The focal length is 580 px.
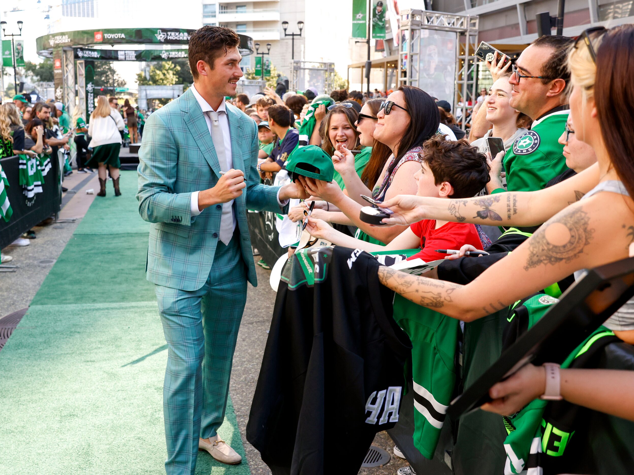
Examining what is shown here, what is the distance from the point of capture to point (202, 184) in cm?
294

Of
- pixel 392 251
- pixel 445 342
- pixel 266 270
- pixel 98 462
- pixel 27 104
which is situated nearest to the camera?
pixel 445 342

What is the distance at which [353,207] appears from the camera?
262cm

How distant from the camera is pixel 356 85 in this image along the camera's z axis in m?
73.2

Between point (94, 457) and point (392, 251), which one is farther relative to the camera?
point (94, 457)

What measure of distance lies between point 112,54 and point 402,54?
1822cm

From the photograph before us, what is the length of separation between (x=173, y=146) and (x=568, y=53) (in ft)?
6.04

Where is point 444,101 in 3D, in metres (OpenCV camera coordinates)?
(2.08, -2.22, 9.46)

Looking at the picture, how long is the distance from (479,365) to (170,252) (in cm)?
163

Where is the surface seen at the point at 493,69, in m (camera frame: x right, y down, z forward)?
(1.19, -1.13, 3.89)

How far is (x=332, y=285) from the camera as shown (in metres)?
2.06

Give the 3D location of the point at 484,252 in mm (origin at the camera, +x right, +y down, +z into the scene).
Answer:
(623, 56, 2152)

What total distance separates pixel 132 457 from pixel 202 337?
2.90 feet

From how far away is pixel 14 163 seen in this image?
312 inches

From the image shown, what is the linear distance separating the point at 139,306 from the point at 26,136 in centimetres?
584

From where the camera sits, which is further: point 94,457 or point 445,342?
point 94,457

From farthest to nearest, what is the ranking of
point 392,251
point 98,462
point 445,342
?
point 98,462, point 392,251, point 445,342

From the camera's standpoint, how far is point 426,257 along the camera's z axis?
7.89 ft

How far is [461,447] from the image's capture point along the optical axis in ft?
7.07

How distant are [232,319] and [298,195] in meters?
0.77

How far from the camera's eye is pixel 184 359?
2.85 meters

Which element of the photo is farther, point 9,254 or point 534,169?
point 9,254

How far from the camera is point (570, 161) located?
214 centimetres
